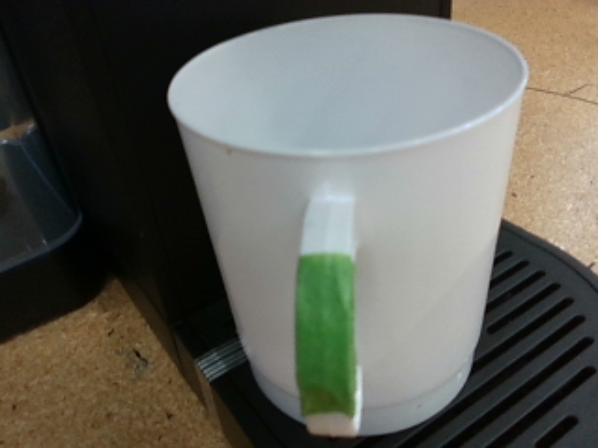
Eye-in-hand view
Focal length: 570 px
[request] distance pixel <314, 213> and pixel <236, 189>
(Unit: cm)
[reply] Just about 1.8 centimetres.
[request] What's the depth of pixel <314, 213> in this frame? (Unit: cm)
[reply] Around 9.0 centimetres.
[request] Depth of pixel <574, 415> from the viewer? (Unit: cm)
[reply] 14.1 centimetres.
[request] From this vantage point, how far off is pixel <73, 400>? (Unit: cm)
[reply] I'd estimate 19.5 centimetres.
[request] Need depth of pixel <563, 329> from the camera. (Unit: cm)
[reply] Its depth is about 16.5 centimetres.
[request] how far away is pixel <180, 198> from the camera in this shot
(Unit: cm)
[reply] It's 15.9 centimetres away.
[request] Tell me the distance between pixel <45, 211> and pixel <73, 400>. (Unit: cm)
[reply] approx 6.9 centimetres
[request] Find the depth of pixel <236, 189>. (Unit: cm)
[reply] It's roughly 10.1 centimetres from the lens.
